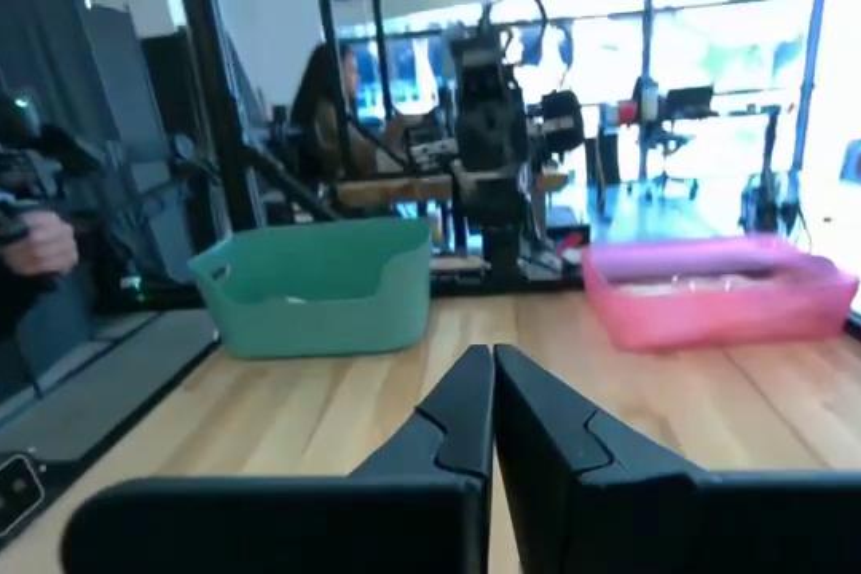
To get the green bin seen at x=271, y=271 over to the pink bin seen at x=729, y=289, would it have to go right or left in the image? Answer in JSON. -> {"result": "right"}
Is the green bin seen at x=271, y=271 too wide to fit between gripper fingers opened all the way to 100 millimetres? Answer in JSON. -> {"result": true}
